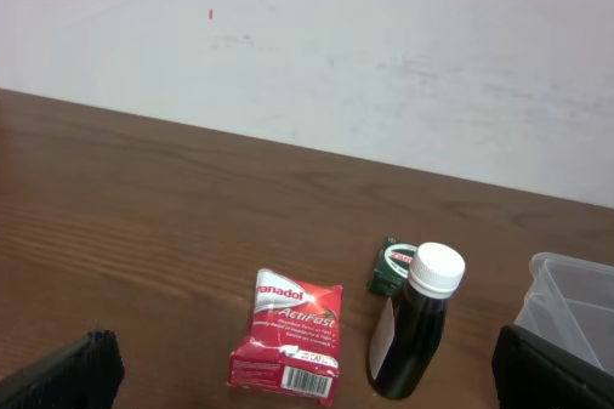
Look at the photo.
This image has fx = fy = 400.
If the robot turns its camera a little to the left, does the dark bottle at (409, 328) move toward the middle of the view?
No.
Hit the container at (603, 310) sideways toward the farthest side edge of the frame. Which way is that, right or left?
Left.
